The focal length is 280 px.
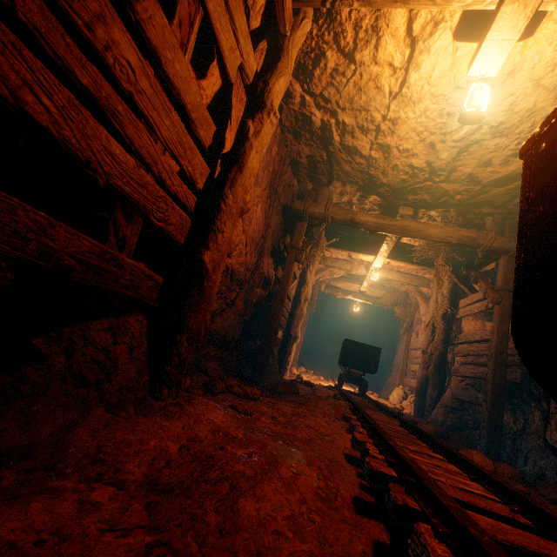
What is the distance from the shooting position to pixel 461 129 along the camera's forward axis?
4023 mm

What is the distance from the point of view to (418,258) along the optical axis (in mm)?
7430

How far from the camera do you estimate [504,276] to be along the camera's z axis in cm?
532

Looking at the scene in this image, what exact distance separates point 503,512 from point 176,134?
3.09 m

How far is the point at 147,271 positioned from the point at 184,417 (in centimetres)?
111

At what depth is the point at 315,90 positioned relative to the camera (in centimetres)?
419

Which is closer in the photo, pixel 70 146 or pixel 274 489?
pixel 70 146

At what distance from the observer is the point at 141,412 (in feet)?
6.15

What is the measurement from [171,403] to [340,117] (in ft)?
15.1

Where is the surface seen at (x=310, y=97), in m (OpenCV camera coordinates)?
(0.49, -2.81, 4.32)

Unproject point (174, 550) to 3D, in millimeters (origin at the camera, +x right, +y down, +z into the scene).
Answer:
(-366, 957, 979)

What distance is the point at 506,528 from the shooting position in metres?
1.36

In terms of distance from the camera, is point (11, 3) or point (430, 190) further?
point (430, 190)

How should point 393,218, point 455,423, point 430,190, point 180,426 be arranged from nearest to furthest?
point 180,426
point 430,190
point 393,218
point 455,423

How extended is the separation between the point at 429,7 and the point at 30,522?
14.1 ft

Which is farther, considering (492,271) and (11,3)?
(492,271)

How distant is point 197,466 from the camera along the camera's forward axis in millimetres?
1643

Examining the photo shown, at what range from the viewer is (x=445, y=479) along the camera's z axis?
6.27 feet

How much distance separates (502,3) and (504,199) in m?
3.74

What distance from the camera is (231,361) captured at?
4969 millimetres

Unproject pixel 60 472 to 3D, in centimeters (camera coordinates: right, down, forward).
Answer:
(-98, 87, 125)

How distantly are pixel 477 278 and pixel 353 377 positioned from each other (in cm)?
406

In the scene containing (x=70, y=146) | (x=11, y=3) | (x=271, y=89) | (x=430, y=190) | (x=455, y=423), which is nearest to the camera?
(x=11, y=3)
